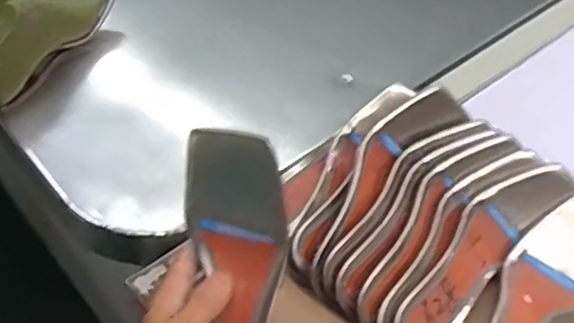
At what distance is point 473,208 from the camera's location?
1.956 ft

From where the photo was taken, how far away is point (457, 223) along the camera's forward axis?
587mm

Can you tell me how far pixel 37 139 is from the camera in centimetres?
69.9

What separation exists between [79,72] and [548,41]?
59.4 centimetres

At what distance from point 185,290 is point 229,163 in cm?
9.7

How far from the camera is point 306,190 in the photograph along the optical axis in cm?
60.1

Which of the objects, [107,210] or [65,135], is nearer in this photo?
[107,210]

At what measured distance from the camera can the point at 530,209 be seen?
0.60 metres

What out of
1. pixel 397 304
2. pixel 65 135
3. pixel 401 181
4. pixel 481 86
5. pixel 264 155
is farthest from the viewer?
pixel 481 86

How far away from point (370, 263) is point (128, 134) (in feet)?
0.94

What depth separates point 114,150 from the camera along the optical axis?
64.5 centimetres

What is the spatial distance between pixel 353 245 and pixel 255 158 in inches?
5.27

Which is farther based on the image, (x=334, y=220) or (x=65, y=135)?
(x=65, y=135)

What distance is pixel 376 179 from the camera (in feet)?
1.95

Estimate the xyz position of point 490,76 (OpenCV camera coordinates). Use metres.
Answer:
(0.240, -0.103, 0.789)

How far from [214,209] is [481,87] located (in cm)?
42.6

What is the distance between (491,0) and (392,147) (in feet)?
1.86

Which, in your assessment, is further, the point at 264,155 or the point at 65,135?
the point at 65,135

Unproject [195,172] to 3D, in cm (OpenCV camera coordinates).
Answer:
(-7.0, 0.9, 47.8)

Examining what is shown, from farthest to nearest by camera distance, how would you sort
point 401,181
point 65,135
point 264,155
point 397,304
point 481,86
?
point 481,86 > point 65,135 > point 401,181 > point 397,304 > point 264,155

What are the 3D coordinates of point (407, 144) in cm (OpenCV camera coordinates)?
(11.1, -1.7, 61.9)

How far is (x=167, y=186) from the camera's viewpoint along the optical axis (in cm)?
63.8

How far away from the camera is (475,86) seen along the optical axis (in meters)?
0.77
